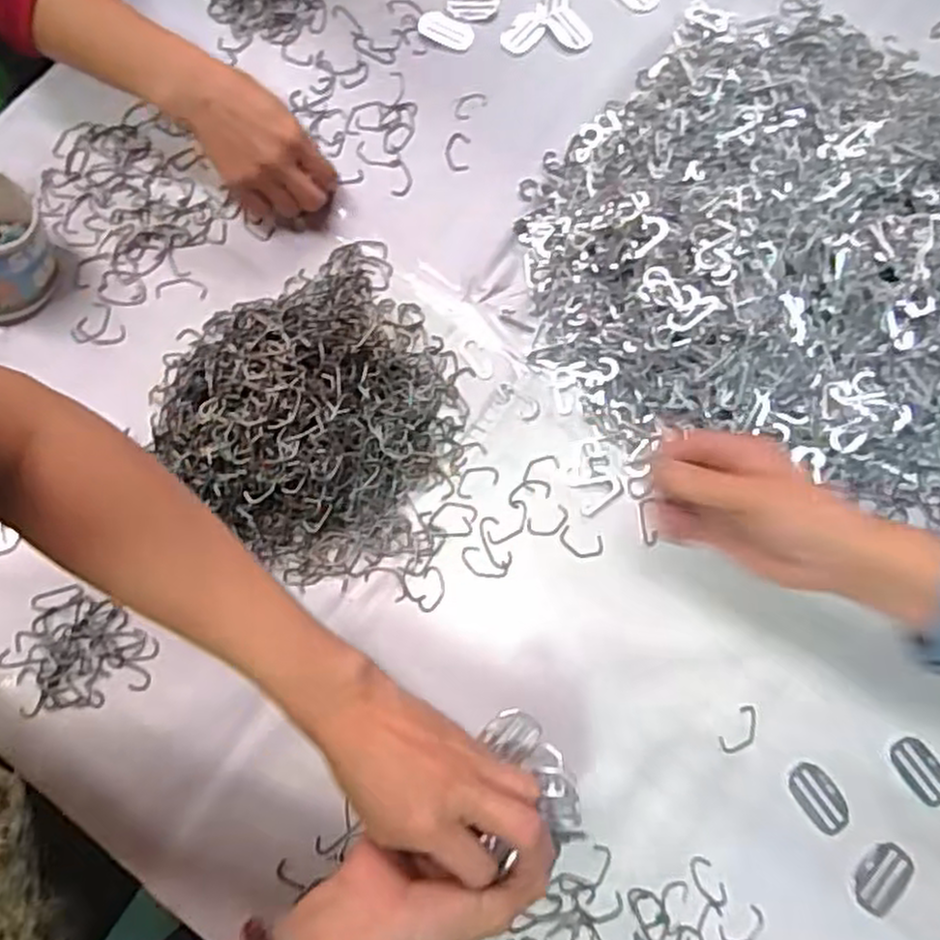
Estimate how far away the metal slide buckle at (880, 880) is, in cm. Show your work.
Opposite edges: (902, 848), (859, 906)
True size ≈ 4.8 cm
Size in pixels = √((902 − 859)² + (906 − 848)²) = 72 px
Focal length ≈ 750 px
Depth = focal length × true size / size in pixels = 750 × 4.8 / 72 = 50.0 cm
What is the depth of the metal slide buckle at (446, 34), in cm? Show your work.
Opposite edges: (418, 18), (472, 44)
True size ≈ 5.4 cm
Size in pixels = √((472 − 418)² + (44 − 18)²) = 60 px
Depth = focal length × true size / size in pixels = 750 × 5.4 / 60 = 67.5 cm
